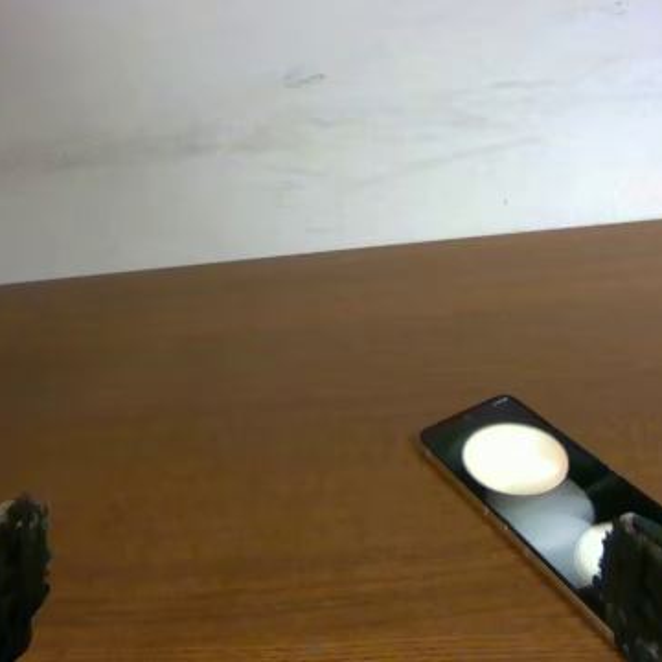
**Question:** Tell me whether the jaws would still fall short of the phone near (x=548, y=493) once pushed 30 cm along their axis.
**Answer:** No

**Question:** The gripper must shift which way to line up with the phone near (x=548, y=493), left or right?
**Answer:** I'd say right.

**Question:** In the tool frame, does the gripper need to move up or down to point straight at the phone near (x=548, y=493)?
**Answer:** Go down.

